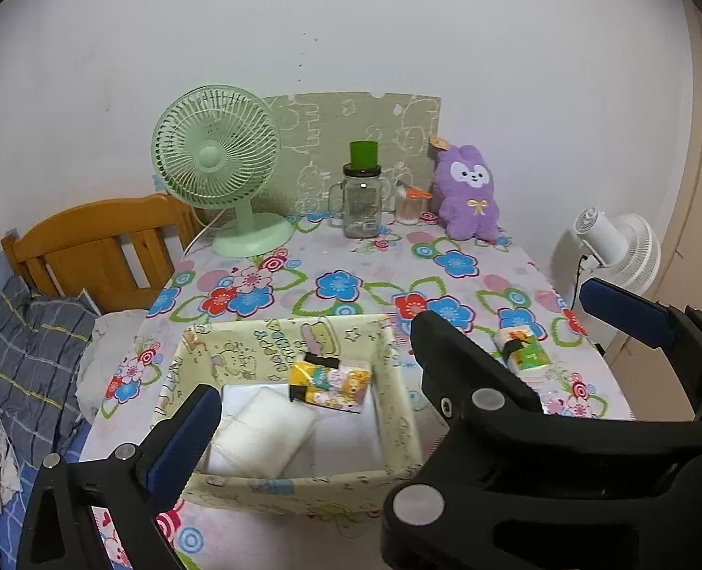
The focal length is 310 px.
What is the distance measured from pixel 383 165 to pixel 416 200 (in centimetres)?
11.9

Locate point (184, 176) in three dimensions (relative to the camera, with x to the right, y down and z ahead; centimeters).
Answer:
(-25.9, -17.4, 40.8)

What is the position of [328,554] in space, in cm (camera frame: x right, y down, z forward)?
(-1.8, 22.0, 17.7)

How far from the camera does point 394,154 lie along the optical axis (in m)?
0.64

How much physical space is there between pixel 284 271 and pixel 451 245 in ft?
1.05

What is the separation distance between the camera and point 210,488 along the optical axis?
0.486ft

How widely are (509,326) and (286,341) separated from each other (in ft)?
1.02

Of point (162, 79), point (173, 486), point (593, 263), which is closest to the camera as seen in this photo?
point (173, 486)

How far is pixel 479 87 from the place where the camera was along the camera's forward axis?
1.761 ft

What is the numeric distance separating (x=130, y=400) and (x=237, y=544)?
0.747 feet

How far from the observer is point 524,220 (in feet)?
2.41

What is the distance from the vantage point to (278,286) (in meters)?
0.47

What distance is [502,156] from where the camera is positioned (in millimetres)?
635

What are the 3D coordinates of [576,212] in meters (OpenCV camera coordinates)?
(0.679, -0.229, 0.719)

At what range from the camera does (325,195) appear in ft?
2.25

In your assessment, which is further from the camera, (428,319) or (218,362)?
(218,362)

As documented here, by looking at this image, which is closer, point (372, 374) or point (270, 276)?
point (372, 374)

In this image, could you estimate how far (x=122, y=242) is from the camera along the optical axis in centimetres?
68.0

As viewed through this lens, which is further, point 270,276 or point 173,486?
point 270,276

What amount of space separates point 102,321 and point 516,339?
84.0 centimetres

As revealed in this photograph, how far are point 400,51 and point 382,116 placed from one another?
0.16 metres

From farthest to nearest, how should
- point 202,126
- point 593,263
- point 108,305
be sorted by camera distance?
point 108,305, point 593,263, point 202,126

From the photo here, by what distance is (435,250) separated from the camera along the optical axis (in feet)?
1.83
